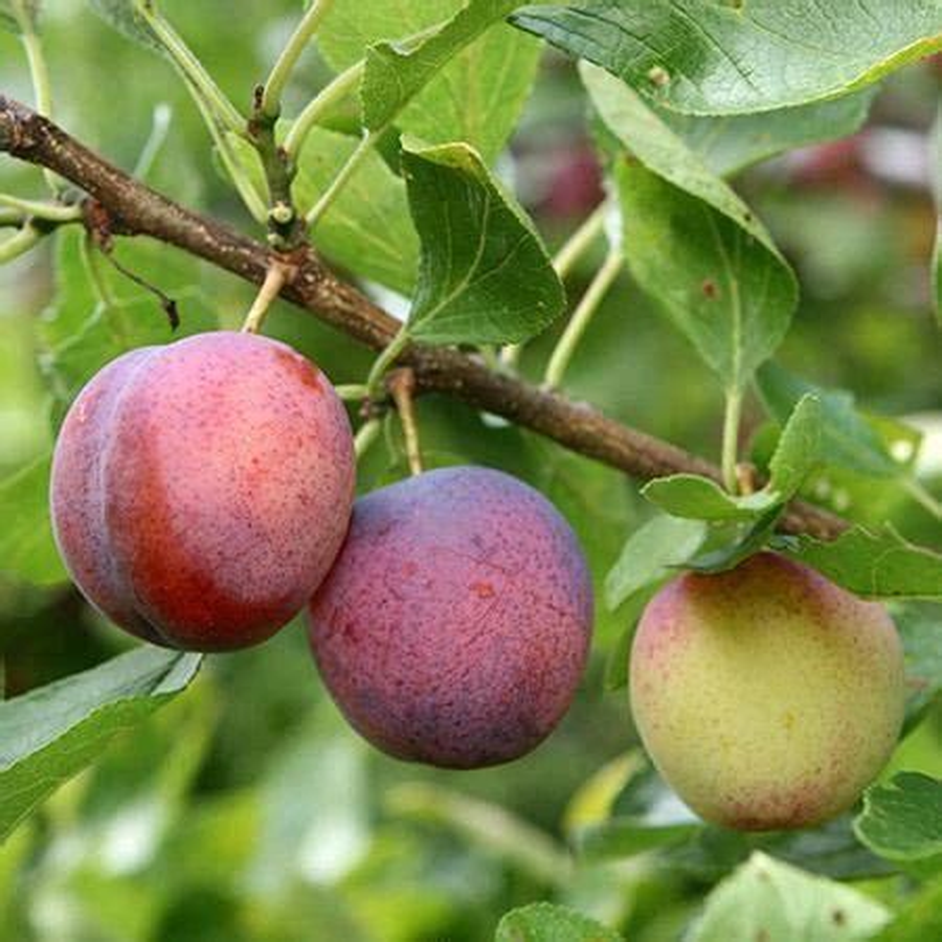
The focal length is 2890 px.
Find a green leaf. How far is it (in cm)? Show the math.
Position in the image: (693, 241)
Edge pixels: (589, 65), (760, 363)
Apparent size = √((760 - 589)² + (363 - 65)²) = 344 px
Actual size ≈ 5.3 cm
Depth = focal length · actual size / apparent size = 2890 · 5.3 / 344 = 44.5 cm
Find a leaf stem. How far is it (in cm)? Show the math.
Position in the image: (582, 319)
Edge pixels: (547, 386), (620, 250)
Apparent size = √((620 - 547)² + (386 - 250)²) = 154 px
Actual size ≈ 2.5 cm
Depth = focal length · actual size / apparent size = 2890 · 2.5 / 154 = 46.9 cm
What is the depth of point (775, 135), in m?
0.474
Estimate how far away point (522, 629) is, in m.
0.399
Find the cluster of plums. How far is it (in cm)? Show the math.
Position in the image: (446, 591)
Edge pixels: (57, 446), (886, 754)
Apparent size = √((886 - 57)² + (754 - 446)²) = 884 px
Actual size ≈ 12.2 cm
Depth = focal length · actual size / apparent size = 2890 · 12.2 / 884 = 39.9 cm
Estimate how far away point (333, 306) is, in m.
0.413
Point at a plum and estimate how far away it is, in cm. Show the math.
Position in the image: (202, 488)
Edge pixels: (139, 635), (273, 342)
Apparent size = √((273 - 139)² + (635 - 342)²) = 322 px
Actual size ≈ 4.2 cm
Depth = focal length · actual size / apparent size = 2890 · 4.2 / 322 = 37.7 cm
